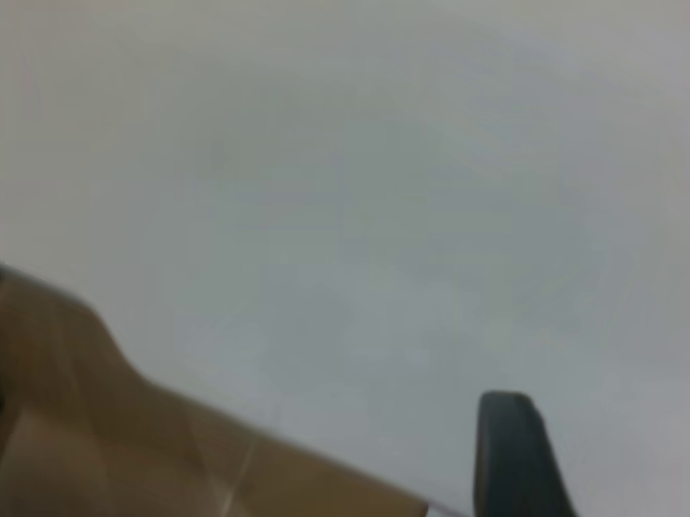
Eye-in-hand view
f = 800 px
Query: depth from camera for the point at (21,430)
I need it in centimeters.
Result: 40.1 cm.
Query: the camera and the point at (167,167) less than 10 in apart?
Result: No.
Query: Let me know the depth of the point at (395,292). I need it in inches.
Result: 17.0 in.
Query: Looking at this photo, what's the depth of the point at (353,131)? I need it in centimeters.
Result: 46.2 cm.
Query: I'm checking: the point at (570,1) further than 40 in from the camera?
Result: No.
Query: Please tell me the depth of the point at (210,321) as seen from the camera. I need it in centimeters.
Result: 42.2 cm.
